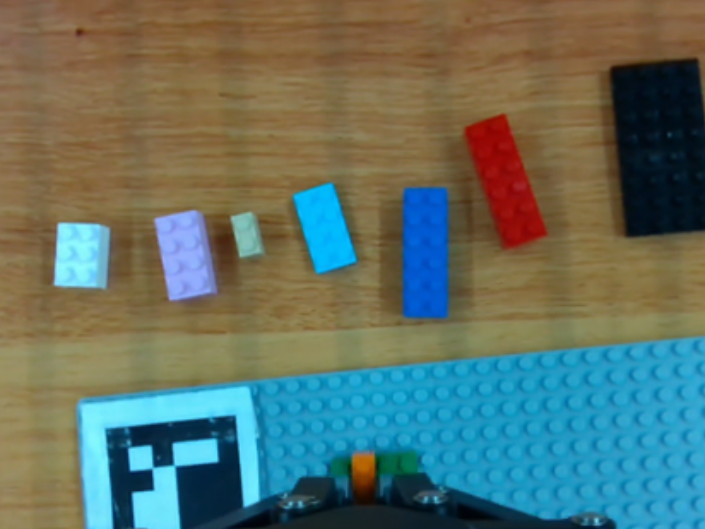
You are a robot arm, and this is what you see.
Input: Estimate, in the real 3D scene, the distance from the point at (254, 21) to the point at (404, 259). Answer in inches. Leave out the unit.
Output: 4.4
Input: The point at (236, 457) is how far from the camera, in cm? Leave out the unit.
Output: 28.9
